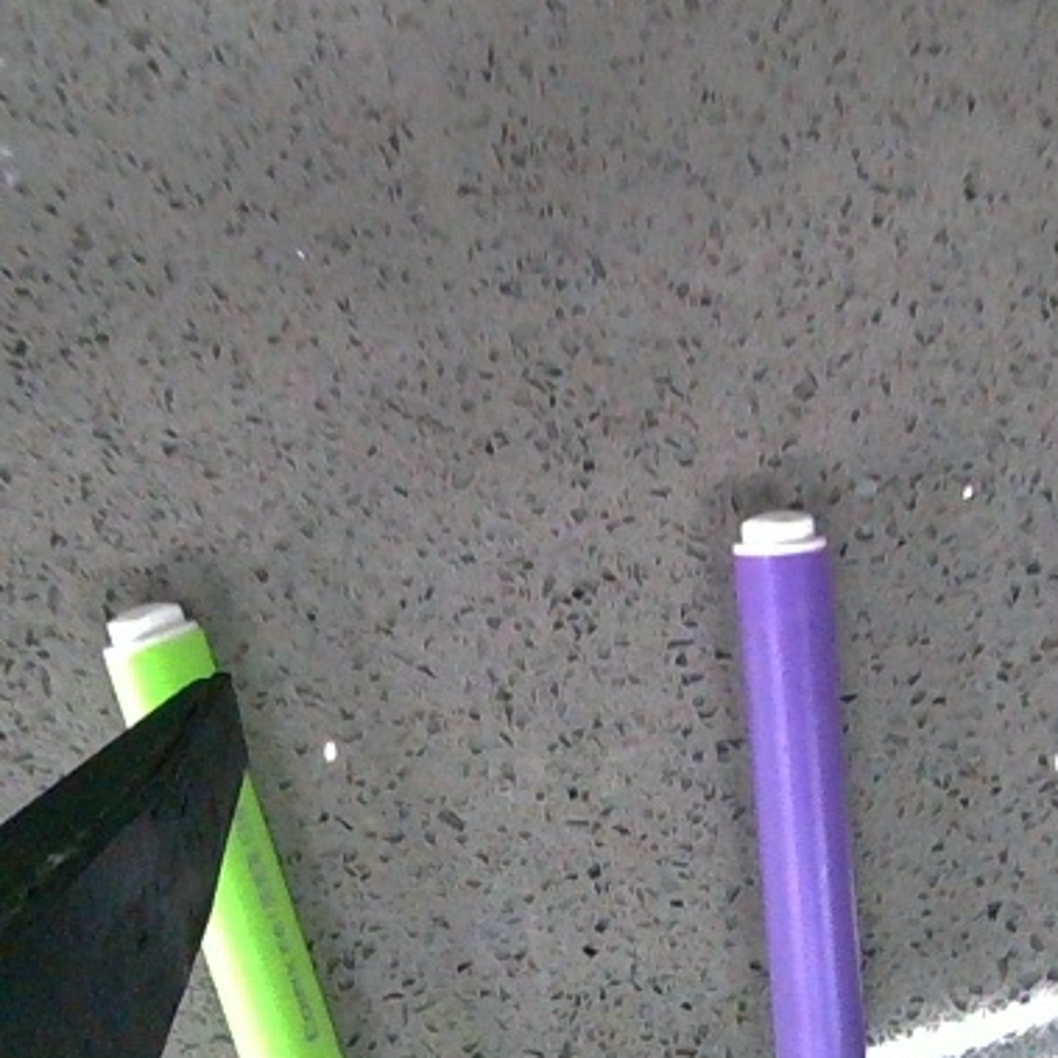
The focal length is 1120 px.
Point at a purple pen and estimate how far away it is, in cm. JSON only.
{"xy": [783, 556], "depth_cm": 17.5}
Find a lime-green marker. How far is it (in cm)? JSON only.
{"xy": [154, 654], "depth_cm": 17.1}
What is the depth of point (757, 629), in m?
0.177
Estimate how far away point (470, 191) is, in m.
0.185
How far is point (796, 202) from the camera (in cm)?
18.7
